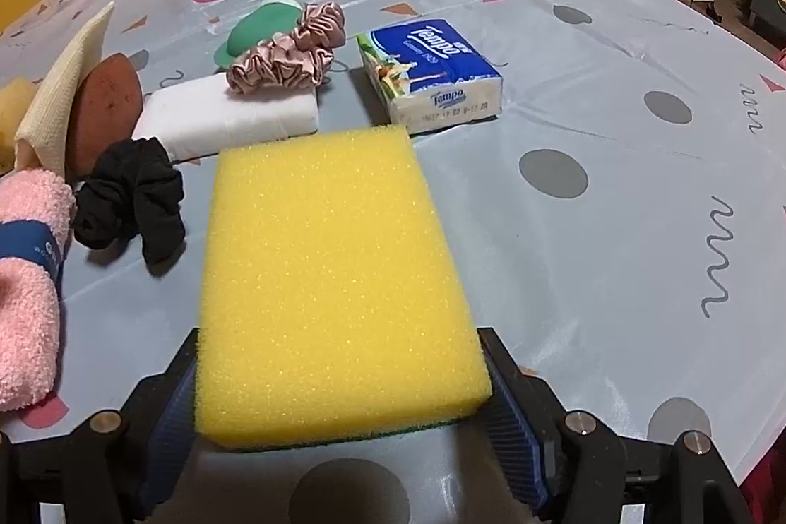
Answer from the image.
Question: width of the yellow sponge located at x=337, y=323? Round it.
Answer: 0.07 m

Question: What's the straight distance from the pink towel roll located at x=8, y=325 over to the yellow sponge located at x=337, y=323? Round it.
Answer: 0.12 m

Question: the depth at the yellow sponge located at x=337, y=323? Round it.
Answer: 0.10 m

Question: Quick one: depth of the pink towel roll located at x=8, y=325? Round it.
Answer: 0.12 m

